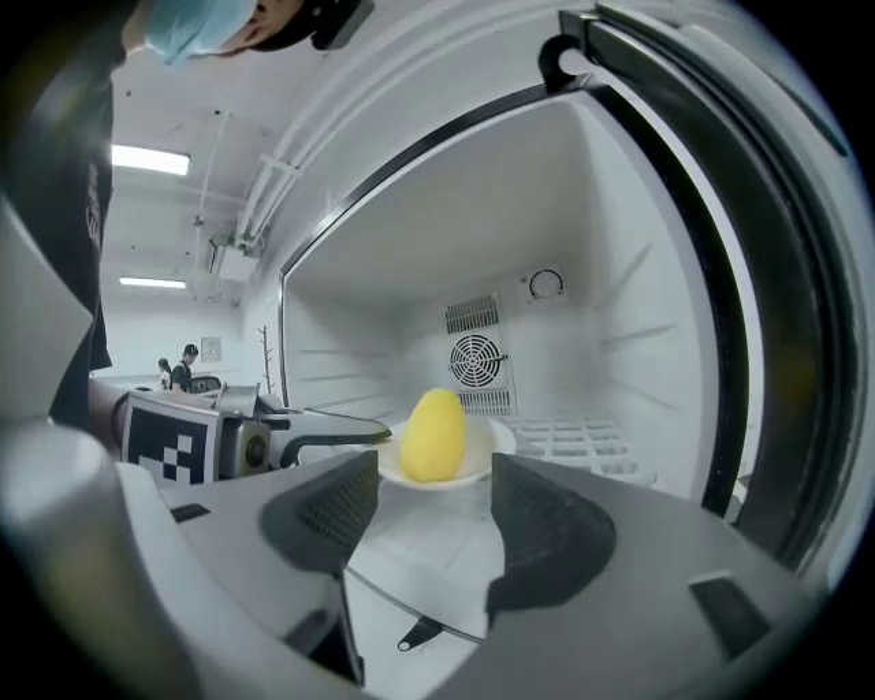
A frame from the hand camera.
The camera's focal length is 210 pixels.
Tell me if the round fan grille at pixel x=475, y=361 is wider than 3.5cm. Yep
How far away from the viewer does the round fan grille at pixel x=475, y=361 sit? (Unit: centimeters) 31.4
